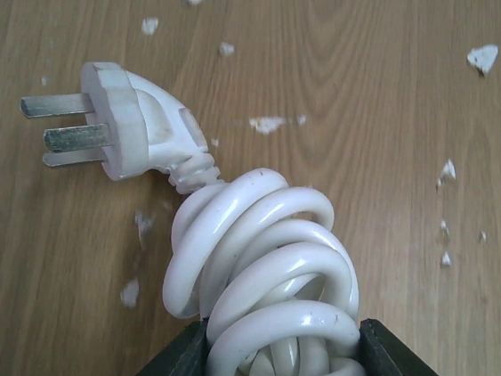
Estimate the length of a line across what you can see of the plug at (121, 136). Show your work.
Actual span ≈ 3.2 cm
Endpoints: (113, 179), (135, 75)
Apparent span = sqrt((135 - 113)^2 + (179 - 75)^2) = 106 px
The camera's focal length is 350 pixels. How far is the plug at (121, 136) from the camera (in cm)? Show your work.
Distance from the camera = focal length * actual span / apparent span = 350 * 3.2 / 106 = 10.6 cm
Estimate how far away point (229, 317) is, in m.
0.08
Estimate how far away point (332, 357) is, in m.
0.08
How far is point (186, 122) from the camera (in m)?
0.11
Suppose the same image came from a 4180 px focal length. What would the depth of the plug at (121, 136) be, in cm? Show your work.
Distance from the camera = focal length * actual span / apparent span = 4180 * 3.2 / 106 = 126.2 cm
